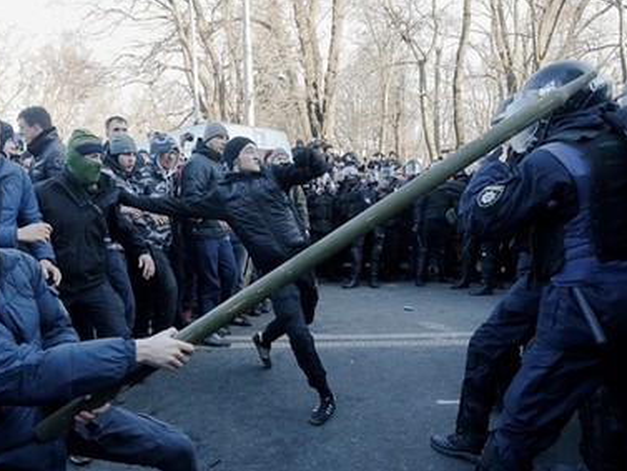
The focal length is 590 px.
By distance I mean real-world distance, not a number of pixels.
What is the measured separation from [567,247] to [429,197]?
6817 millimetres

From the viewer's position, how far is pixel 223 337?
585cm

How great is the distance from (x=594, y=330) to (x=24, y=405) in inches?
77.8

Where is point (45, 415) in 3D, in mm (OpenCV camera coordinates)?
(-944, 632, 2042)

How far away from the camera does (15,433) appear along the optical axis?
76.1 inches

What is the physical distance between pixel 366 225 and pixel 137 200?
269 cm

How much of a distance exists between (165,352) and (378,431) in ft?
7.25

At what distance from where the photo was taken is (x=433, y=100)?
1071 inches

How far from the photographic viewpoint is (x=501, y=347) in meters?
3.24

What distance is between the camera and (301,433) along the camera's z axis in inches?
143

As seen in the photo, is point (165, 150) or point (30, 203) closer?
point (30, 203)

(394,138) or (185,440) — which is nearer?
(185,440)

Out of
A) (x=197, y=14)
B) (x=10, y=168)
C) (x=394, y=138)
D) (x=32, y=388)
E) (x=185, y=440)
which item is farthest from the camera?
(x=394, y=138)

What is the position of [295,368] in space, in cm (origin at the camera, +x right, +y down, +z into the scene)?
(-15, 109, 485)

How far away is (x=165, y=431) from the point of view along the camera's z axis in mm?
2307

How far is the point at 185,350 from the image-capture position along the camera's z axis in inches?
71.3

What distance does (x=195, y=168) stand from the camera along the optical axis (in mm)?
5734

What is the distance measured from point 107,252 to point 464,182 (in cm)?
613

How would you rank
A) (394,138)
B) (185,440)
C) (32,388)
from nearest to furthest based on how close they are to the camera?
1. (32,388)
2. (185,440)
3. (394,138)

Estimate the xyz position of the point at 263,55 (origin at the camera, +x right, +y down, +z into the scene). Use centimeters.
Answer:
(-182, -650, 2123)

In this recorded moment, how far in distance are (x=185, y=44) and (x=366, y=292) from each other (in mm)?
16613

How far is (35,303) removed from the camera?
220cm

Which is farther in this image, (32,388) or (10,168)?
(10,168)
